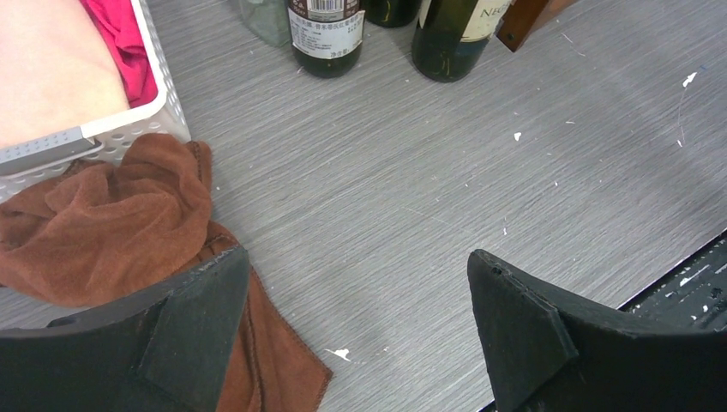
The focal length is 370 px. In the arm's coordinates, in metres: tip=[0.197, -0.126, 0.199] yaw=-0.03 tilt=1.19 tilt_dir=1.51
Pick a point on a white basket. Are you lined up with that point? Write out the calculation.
White basket: pixel (33, 160)
Spot straight below the gripper: (345, 295)
Error right in the picture: about -0.237 m
Error up in the picture: about 0.090 m
Picture right, in the arm's axes = (cos(yaw), sin(yaw)) = (cos(-0.03), sin(-0.03)) = (1.000, -0.030)
Picture up, in the arm's axes = (-sin(yaw), cos(yaw)) = (0.030, 1.000)
Move = error right * picture right + error up * picture up = -0.237 * (1.000, -0.030) + 0.090 * (0.030, 1.000) = (-0.234, 0.097) m
Goal = tip + move = (0.197, -0.126) + (-0.234, 0.097) = (-0.037, -0.029) m
Length of the move = sqrt((-0.234)^2 + 0.097^2) = 0.253 m
Lined up (within 0.02 m)? 0.253 >= 0.02, so no
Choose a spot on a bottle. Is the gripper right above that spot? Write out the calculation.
Bottle: pixel (327, 21)
Spot straight below the gripper: (345, 295)
Error right in the picture: about -0.021 m
Error up in the picture: about 0.216 m
Picture right, in the arm's axes = (cos(yaw), sin(yaw)) = (cos(-0.03), sin(-0.03)) = (1.000, -0.030)
Picture up, in the arm's axes = (-sin(yaw), cos(yaw)) = (0.030, 1.000)
Move = error right * picture right + error up * picture up = -0.021 * (1.000, -0.030) + 0.216 * (0.030, 1.000) = (-0.015, 0.217) m
Goal = tip + move = (0.197, -0.126) + (-0.015, 0.217) = (0.182, 0.091) m
Length of the move = sqrt((-0.015)^2 + 0.217^2) = 0.218 m
Lined up (within 0.02 m)? 0.218 >= 0.02, so no
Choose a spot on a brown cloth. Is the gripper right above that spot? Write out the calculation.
Brown cloth: pixel (107, 227)
Spot straight below the gripper: (345, 295)
Error right in the picture: about -0.173 m
Error up in the picture: about 0.040 m
Picture right, in the arm's axes = (cos(yaw), sin(yaw)) = (cos(-0.03), sin(-0.03)) = (1.000, -0.030)
Picture up, in the arm's axes = (-sin(yaw), cos(yaw)) = (0.030, 1.000)
Move = error right * picture right + error up * picture up = -0.173 * (1.000, -0.030) + 0.040 * (0.030, 1.000) = (-0.172, 0.045) m
Goal = tip + move = (0.197, -0.126) + (-0.172, 0.045) = (0.025, -0.081) m
Length of the move = sqrt((-0.172)^2 + 0.045^2) = 0.178 m
Lined up (within 0.02 m)? 0.178 >= 0.02, so no
